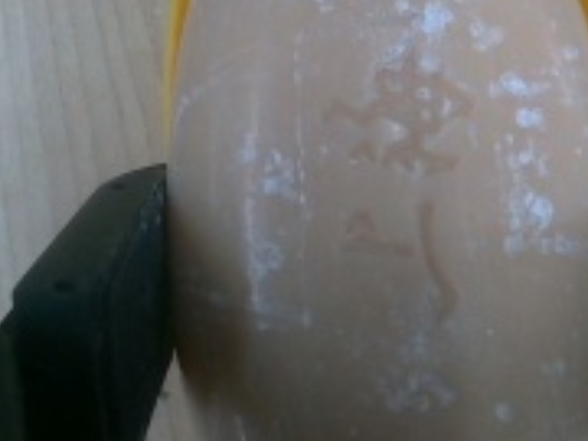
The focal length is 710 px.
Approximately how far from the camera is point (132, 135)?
0.538ft

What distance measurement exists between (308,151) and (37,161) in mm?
110

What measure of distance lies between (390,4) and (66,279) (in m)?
0.043

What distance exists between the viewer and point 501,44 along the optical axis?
7.4 cm

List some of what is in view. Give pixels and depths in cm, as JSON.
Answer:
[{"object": "beige egg", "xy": [393, 213], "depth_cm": 7.3}]

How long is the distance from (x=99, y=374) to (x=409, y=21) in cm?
4.8

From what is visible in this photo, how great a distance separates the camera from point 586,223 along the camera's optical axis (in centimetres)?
7.7

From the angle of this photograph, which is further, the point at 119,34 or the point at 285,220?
the point at 119,34

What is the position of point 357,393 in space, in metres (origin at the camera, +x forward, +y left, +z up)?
(0.075, -0.007, -0.018)

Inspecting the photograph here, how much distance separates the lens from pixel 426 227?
73 millimetres

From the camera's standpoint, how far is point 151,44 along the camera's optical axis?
163 millimetres

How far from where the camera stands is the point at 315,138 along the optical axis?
0.245 ft

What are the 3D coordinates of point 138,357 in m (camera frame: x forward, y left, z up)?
(0.079, 0.017, -0.015)

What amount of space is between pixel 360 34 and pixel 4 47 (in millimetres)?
119

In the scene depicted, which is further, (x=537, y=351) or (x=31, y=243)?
(x=31, y=243)

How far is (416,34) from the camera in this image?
0.074 meters

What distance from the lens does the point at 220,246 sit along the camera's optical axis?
0.079 metres
